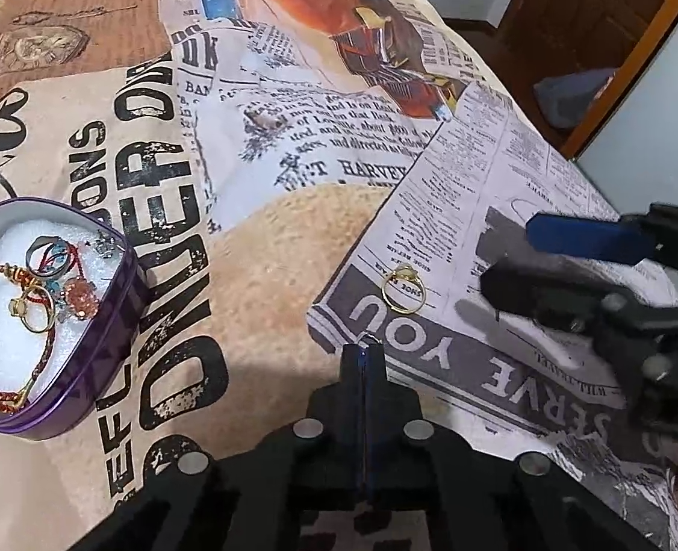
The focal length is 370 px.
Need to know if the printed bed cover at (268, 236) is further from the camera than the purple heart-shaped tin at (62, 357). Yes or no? Yes
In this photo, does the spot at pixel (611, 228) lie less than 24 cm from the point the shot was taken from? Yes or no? Yes
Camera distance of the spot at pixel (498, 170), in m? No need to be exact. 0.24
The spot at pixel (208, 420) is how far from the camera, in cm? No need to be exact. 10
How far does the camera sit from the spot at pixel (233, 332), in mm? 121
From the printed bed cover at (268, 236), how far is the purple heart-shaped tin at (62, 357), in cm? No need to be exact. 10
